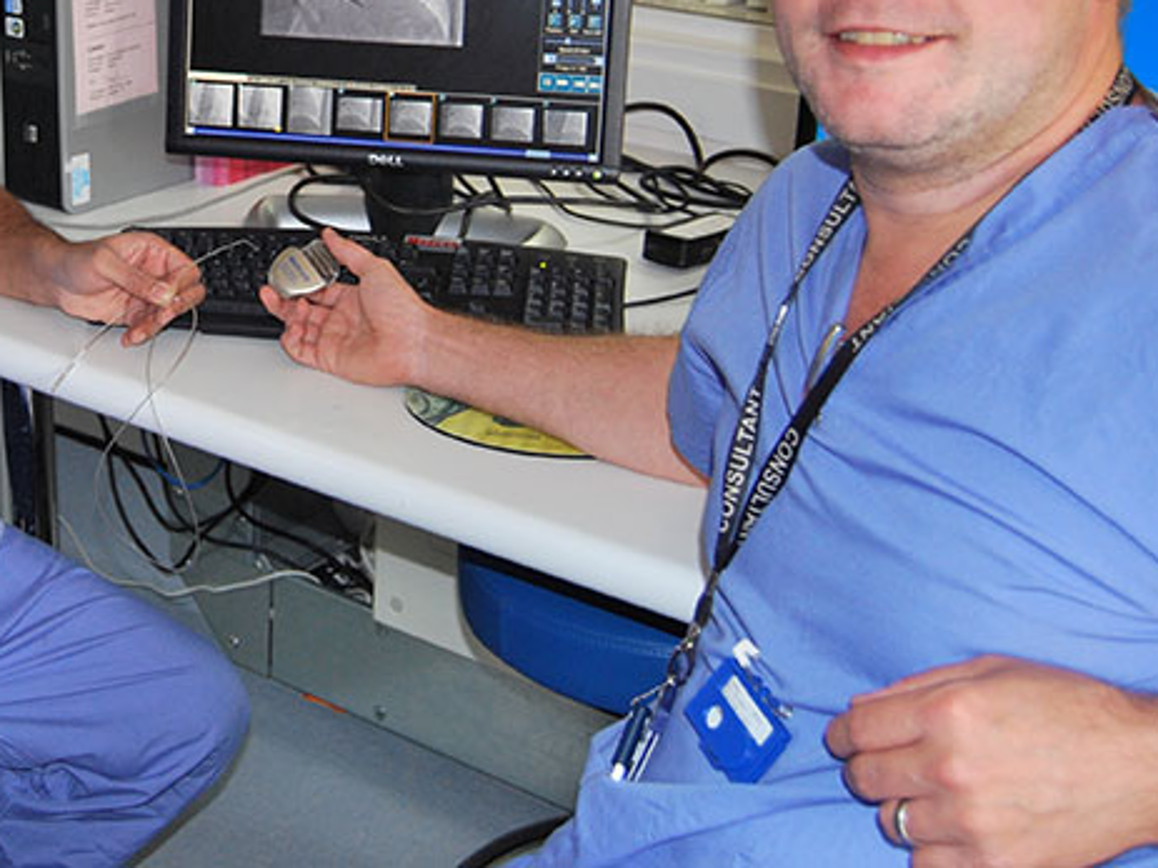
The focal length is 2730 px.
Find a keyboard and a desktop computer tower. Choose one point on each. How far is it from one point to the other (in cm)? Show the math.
Keyboard: pixel (426, 271), depth ≈ 224.1 cm
Desktop computer tower: pixel (56, 23), depth ≈ 241.4 cm
Gap in the image plane ≈ 38.7 cm
Depth gap = 241.4 - 224.1 = 17.3 cm
Straight-line distance = √(gap in the image plane² + depth gap²) = √(38.7² + 17.3²) = 42.4 cm
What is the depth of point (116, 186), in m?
2.516
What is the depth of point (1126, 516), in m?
1.614
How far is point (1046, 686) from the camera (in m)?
1.607
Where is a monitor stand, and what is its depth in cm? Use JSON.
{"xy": [403, 211], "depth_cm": 239.4}
